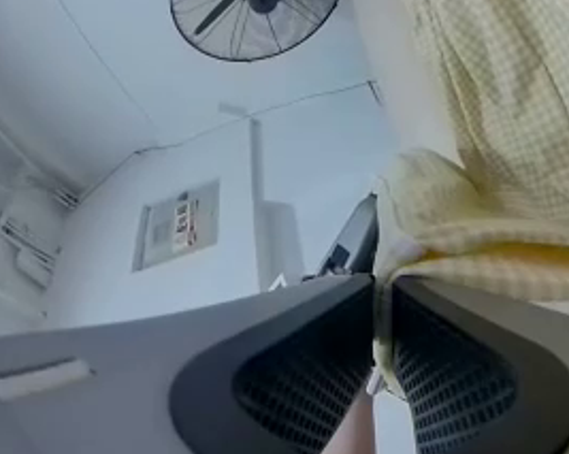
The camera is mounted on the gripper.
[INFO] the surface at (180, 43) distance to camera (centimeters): 167.1
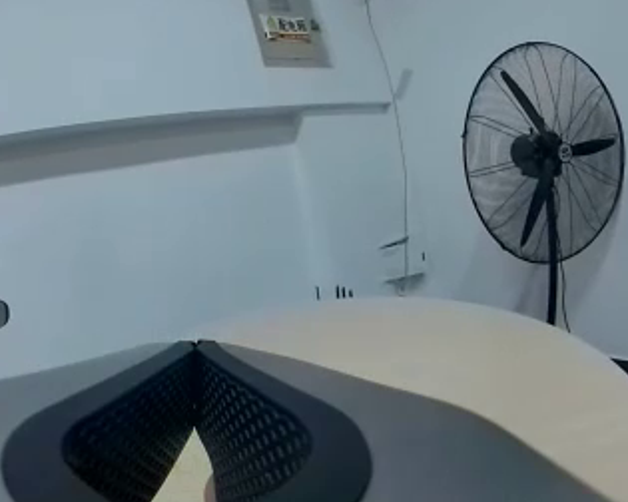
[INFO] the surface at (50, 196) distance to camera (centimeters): 82.6
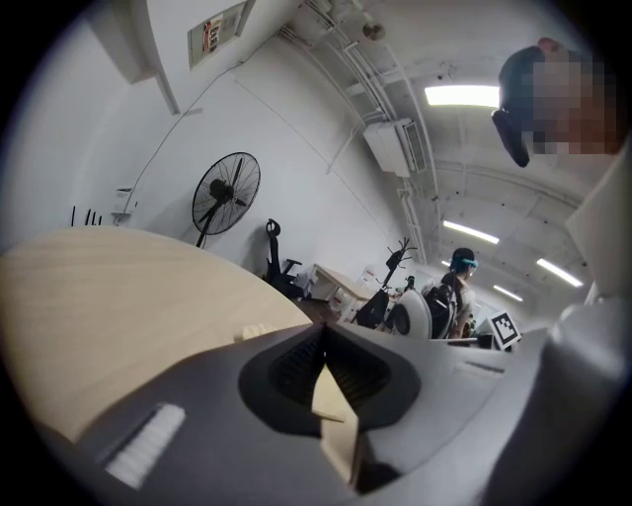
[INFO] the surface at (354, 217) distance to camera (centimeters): 275.0
